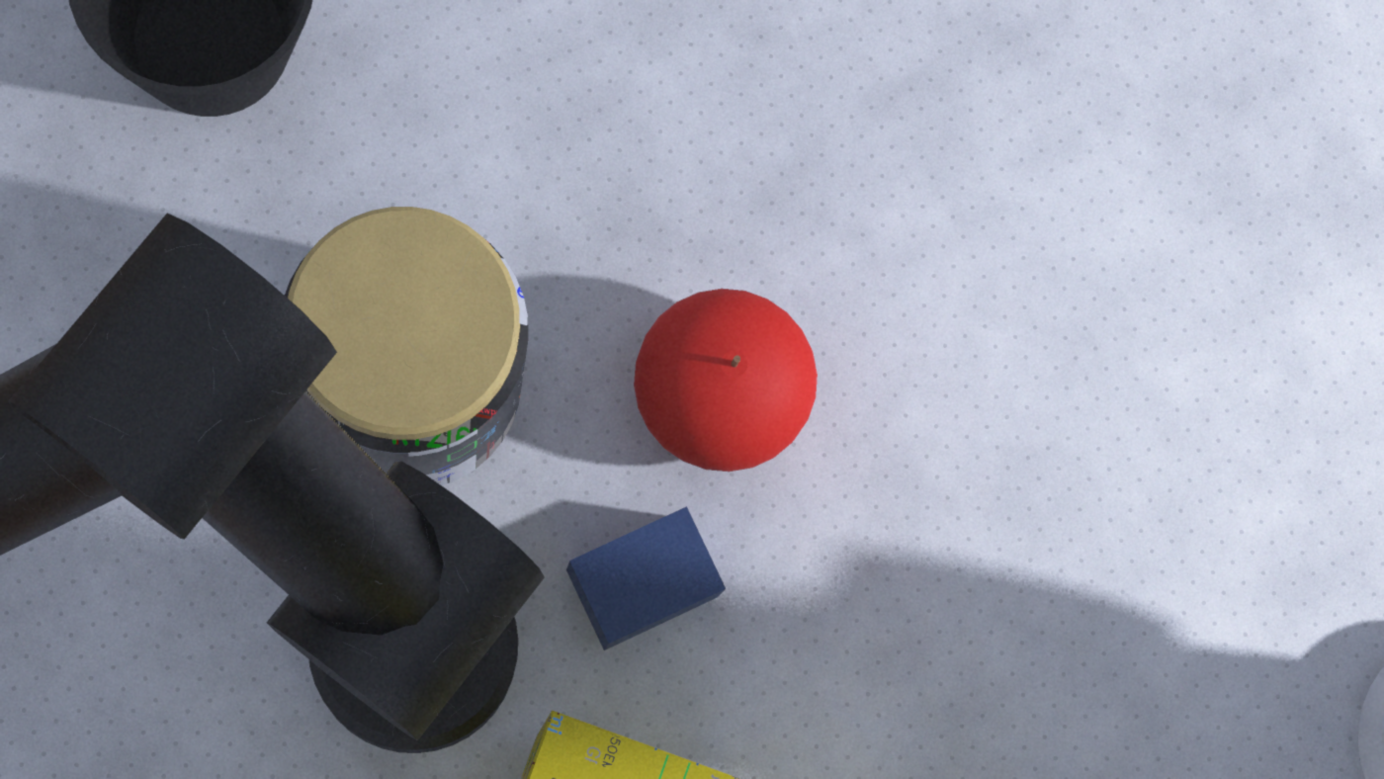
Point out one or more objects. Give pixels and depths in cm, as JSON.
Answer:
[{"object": "block", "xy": [645, 578], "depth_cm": 99.7}]

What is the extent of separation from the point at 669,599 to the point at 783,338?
0.106m

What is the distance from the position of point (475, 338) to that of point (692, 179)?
0.172 m

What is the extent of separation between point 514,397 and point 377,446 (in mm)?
62

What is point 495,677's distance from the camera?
3.222ft

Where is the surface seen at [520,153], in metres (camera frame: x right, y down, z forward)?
(-0.068, -0.093, 1.055)

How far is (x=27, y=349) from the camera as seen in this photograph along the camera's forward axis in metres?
1.024

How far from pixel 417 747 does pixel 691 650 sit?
0.115 m

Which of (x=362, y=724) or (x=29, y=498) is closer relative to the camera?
(x=29, y=498)

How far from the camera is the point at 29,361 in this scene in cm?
72.2

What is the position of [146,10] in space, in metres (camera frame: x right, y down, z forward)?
(-0.214, -0.148, 1.048)

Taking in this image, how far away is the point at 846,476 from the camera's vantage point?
3.422ft

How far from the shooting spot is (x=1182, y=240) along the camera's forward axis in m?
1.072

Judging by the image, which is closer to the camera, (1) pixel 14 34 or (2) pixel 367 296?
(2) pixel 367 296

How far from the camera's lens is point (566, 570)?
1025mm

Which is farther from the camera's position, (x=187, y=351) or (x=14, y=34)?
(x=14, y=34)

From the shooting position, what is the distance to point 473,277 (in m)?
0.923

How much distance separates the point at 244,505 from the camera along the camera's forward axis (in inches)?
28.53
